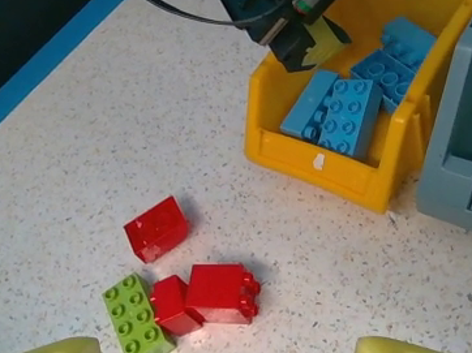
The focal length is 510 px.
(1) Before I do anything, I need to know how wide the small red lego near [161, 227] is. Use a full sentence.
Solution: A gripper closing on the small red lego near [161, 227] needs an opening of about 5 cm.
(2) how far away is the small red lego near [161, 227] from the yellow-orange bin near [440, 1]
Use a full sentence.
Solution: Between the yellow-orange bin near [440, 1] and the small red lego near [161, 227], the distance is 27 cm.
